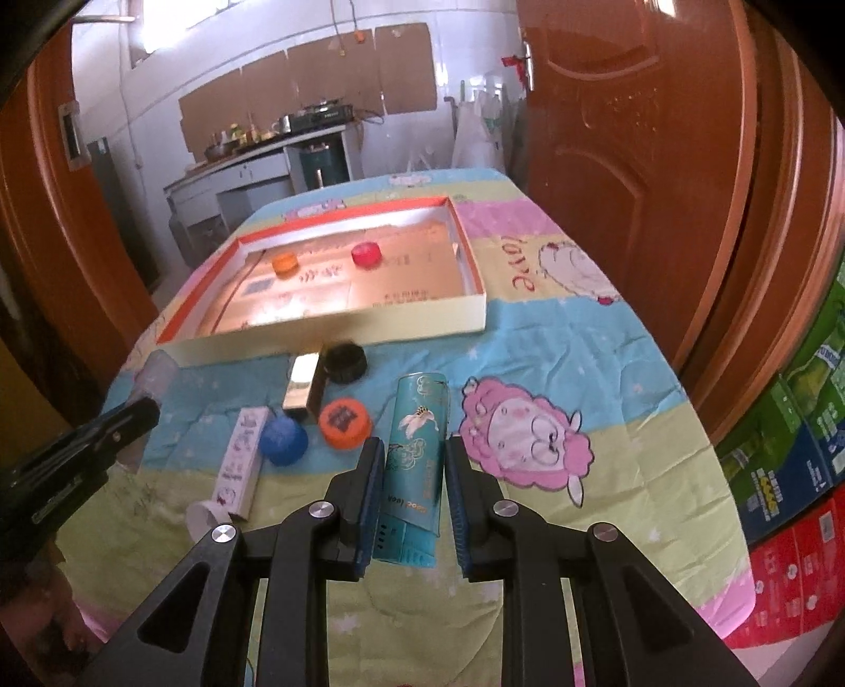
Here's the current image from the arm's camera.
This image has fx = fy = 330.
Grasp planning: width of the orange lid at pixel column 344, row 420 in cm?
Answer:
2.9
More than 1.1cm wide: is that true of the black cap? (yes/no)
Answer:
yes
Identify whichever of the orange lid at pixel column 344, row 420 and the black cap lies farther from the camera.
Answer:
black cap
